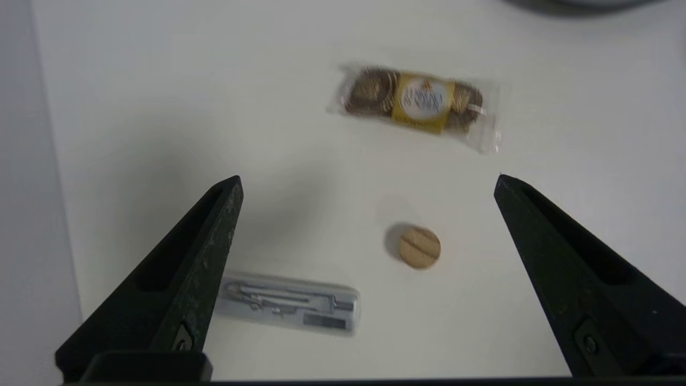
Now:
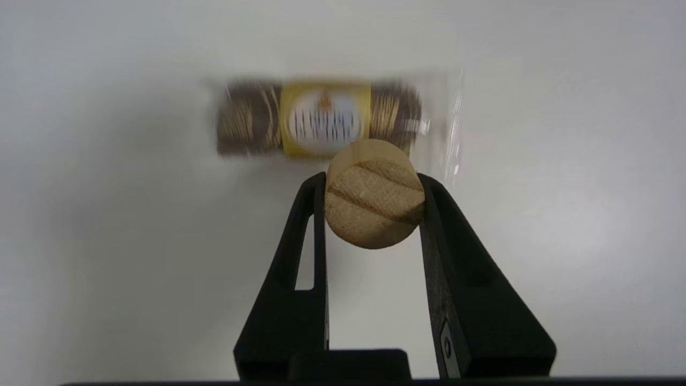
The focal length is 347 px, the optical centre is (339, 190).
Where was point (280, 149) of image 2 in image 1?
[388, 113]
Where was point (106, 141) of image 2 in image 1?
[269, 93]
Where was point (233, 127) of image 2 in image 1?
[365, 91]
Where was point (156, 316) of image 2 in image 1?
[275, 213]
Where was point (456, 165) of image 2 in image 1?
[498, 146]
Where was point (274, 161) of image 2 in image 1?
[378, 123]
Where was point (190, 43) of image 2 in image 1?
[337, 43]
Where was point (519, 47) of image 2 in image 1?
[549, 77]
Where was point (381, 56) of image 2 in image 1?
[459, 69]
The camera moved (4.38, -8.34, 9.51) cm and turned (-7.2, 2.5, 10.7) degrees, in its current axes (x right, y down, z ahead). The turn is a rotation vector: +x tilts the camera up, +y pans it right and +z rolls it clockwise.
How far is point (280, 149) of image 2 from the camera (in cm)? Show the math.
Match in image 1: (388, 113)
Lens distortion: small
Without the rotation = (388, 113) rotated by (7.2, -2.5, -10.7) degrees = (355, 60)
Shift in y = 60 - 149 = -89 px
Pixels from centre = 60 - 190 = -130 px
Depth = (focal length * move down - pixels from centre * move ahead) / shift = (347 * (-8.34) - (-130) * 9.51) / (-89) = (-2893.98 - (-1236.3)) / (-89) = -1657.68 / (-89) = 18.6 cm
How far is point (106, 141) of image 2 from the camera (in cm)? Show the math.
Match in image 1: (269, 93)
Lens distortion: small
Without the rotation = (269, 93) rotated by (7.2, -2.5, -10.7) degrees = (228, 60)
Shift in x = 228 - 106 = 122 px
Pixels from centre = 228 - 339 = -111 px
Depth = (focal length * move right - pixels from centre * move ahead) / shift = (347 * 4.38 - (-111) * 9.51) / 122 = (1519.86 - (-1055.61)) / 122 = 2575.47 / 122 = 21.1 cm
